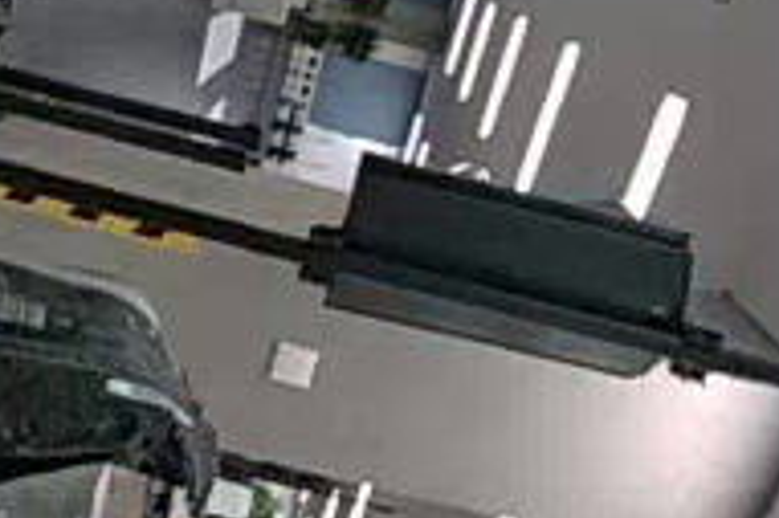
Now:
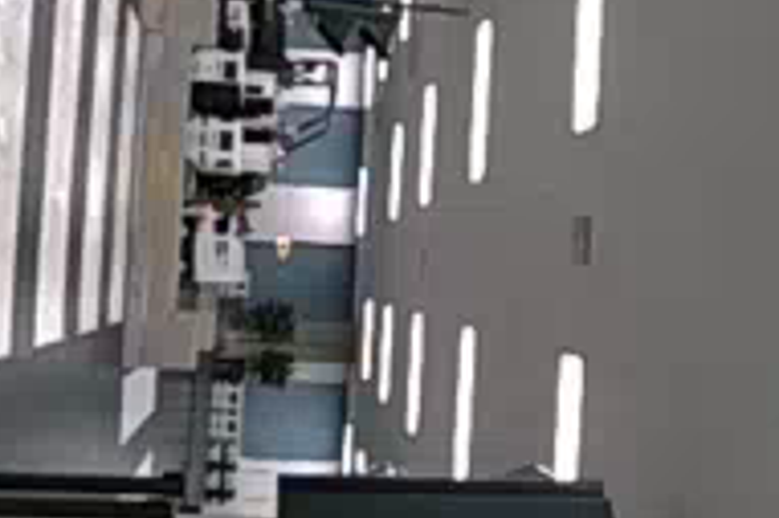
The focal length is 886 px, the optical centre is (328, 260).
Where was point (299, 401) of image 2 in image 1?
[376, 80]
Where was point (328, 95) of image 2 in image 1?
out of view
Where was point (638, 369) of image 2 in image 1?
[746, 128]
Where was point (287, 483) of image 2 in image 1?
[370, 163]
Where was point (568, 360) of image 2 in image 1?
[672, 102]
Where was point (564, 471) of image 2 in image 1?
[635, 209]
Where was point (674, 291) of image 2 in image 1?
out of view
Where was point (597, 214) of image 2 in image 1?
out of view
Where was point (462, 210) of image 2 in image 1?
out of view
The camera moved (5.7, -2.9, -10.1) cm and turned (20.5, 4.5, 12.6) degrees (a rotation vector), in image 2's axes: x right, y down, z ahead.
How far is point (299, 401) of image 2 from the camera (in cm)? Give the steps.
In image 1: (376, 80)
Lens distortion: small
Corrected for the turn = (376, 80) rotated by (-20.5, -4.5, -12.6) degrees = (301, 400)
Shift in x = 301 − 299 = 2 px, too small to triangulate
Depth by eye ≈ 1171.6 cm
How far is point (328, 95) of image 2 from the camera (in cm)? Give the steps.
In image 1: out of view, so can't triangulate
Depth by eye ≈ 1160.6 cm
